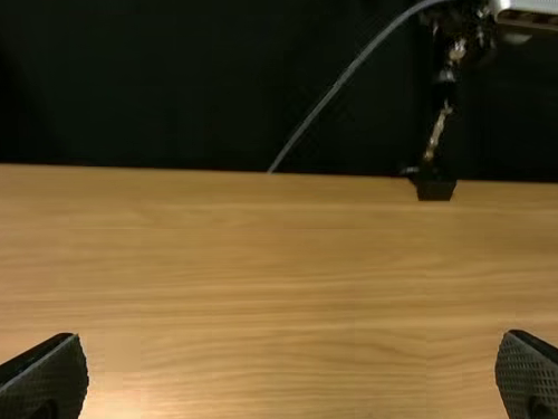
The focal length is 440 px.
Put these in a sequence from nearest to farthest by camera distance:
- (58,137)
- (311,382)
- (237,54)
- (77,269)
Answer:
(311,382)
(77,269)
(237,54)
(58,137)

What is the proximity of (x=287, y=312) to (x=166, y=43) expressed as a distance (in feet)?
1.224

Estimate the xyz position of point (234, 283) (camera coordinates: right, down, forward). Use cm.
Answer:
(-4.6, 7.7, 45.9)

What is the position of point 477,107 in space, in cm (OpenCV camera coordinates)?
(31.4, -16.1, 68.4)

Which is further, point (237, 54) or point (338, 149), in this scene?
point (338, 149)

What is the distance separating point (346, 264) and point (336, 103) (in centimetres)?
25.3

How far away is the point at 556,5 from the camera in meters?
0.385

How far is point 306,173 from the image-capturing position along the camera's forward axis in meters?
0.657

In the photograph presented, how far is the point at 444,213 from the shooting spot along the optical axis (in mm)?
573

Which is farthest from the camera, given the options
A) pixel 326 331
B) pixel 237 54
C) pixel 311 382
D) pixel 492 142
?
pixel 492 142

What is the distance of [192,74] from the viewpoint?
587 millimetres

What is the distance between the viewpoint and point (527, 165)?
2.455 ft

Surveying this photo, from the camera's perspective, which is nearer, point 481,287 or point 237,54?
point 481,287

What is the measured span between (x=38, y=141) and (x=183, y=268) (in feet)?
1.062

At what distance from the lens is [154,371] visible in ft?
1.242

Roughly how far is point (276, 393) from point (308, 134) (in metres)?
0.387

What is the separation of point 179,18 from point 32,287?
1.174 ft

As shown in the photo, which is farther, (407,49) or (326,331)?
(407,49)

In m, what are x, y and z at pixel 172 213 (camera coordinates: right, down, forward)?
(-0.128, 0.005, 0.528)

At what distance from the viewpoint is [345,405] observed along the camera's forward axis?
37.0cm

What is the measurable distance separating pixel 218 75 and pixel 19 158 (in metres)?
0.313

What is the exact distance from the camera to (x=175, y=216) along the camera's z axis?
525 millimetres

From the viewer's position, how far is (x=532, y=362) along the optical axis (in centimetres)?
7.1
